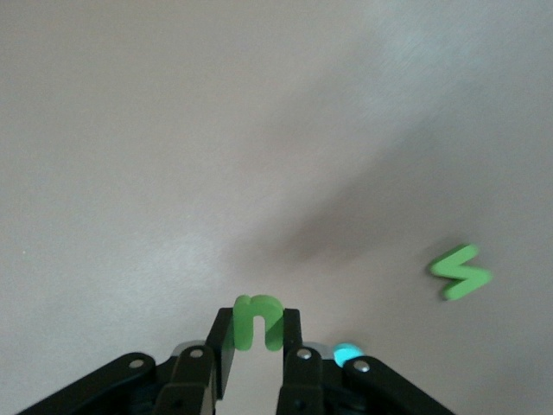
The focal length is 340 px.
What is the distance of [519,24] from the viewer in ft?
0.724

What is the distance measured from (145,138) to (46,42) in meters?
0.093

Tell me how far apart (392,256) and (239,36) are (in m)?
0.182

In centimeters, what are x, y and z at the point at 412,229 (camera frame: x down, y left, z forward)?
(1.3, -9.2, 23.0)

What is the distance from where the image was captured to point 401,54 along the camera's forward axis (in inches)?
8.77

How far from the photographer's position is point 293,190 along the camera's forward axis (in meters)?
0.229

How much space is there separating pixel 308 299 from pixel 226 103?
14.6 cm

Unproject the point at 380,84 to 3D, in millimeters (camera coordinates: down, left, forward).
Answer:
(-85, -68, 224)

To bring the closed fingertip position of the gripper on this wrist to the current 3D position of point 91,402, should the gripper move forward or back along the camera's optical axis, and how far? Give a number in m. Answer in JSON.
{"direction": "back", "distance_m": 0.069}

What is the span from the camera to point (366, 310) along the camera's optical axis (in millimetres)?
233

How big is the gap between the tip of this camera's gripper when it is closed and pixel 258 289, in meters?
0.070

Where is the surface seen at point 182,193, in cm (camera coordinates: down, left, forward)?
(-1.2, 6.6, 23.0)

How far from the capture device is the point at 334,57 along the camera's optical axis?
0.733 feet

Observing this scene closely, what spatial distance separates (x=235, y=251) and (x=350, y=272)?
0.266 ft

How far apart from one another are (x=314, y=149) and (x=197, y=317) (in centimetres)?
14.3

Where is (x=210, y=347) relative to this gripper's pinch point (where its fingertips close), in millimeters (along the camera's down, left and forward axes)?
(-10, 16, -37)

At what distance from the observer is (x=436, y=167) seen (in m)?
0.227

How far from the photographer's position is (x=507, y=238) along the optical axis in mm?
229

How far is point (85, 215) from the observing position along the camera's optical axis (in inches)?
9.13

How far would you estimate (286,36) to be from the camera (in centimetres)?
22.3

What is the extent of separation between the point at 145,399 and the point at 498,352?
0.239 m

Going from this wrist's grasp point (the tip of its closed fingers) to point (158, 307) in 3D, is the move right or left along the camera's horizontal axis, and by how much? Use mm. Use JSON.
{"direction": "left", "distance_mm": 75}
